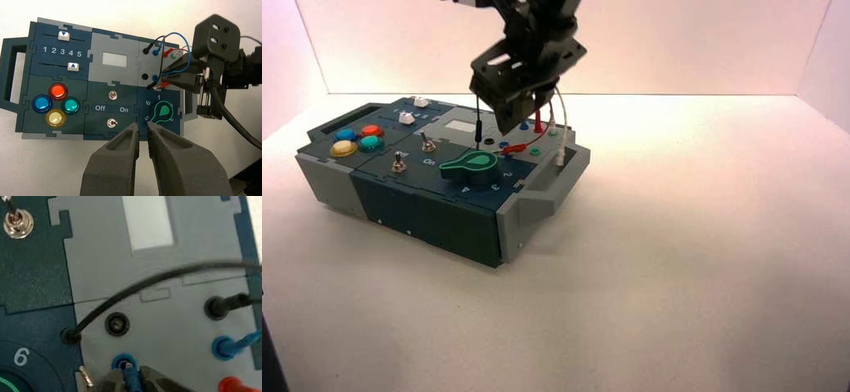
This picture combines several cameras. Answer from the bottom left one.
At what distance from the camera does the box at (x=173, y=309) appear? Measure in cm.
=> 17.8 cm
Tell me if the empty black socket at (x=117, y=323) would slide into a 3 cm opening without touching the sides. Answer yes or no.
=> Yes
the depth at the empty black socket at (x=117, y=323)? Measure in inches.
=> 6.9 in
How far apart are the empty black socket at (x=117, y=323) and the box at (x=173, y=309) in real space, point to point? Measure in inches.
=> 1.3 in
